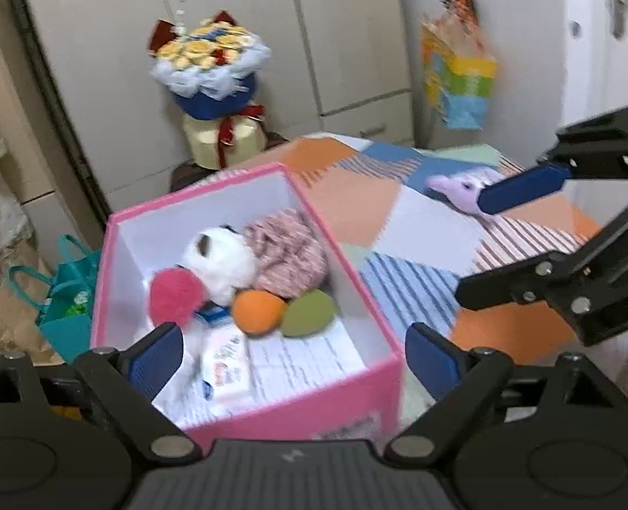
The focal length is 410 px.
Prompt: i need the depth for the tissue pack at (225, 368)
Response: 13.7 in

Prompt: Would the patchwork bedspread at (356, 200) be farther from the viewpoint than the panda plush at (219, 261)?
Response: Yes

Prompt: If I'm looking through this camera, how far away is the pink box at (285, 414)?
Response: 9.0 in

Prompt: What depth would a depth sensor at the camera report for the pink pompom at (175, 297)?
Response: 13.3 in

Prompt: is the orange ball at (258, 312) more distant from the lens than the flower bouquet at (211, 64)
Response: No

